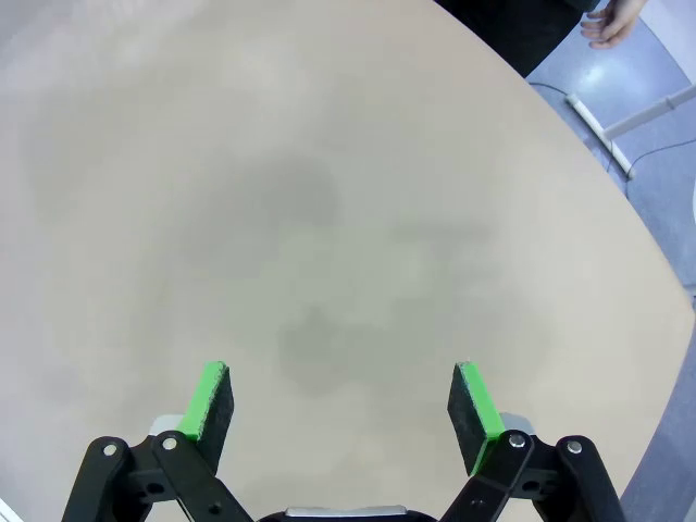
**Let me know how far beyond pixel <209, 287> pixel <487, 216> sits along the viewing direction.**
About 2.1 in further away.

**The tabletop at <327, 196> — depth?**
10.9 in from the camera.

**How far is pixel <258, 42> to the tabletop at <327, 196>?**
5.7 in or so.

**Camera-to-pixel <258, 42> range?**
I'd estimate 11.0 in.

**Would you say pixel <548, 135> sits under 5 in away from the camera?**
no

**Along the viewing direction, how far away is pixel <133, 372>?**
9.1 in.

